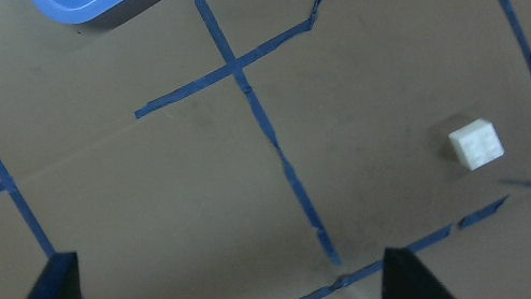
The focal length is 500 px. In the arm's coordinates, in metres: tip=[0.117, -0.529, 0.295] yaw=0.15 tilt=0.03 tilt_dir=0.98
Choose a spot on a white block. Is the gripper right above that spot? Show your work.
White block: pixel (476, 143)
Going straight down, the gripper lands at: (199, 115)
Error right in the image ≈ 0.244 m
Error up in the image ≈ -0.028 m
Image right, in the arm's axes = (cos(yaw), sin(yaw)) = (cos(0.15), sin(0.15)) = (0.989, 0.149)
Image up, in the arm's axes = (-sin(yaw), cos(yaw)) = (-0.149, 0.989)
Move = error right * image right + error up * image up = 0.244 * (0.989, 0.149) + (-0.028) * (-0.149, 0.989) = (0.245, 0.009) m
New position = tip + move = (0.117, -0.529) + (0.245, 0.009) = (0.362, -0.520) m
Length of the move = sqrt(0.245^2 + 0.009^2) = 0.245 m
Lined up (within 0.02 m)? 0.245 >= 0.02, so no
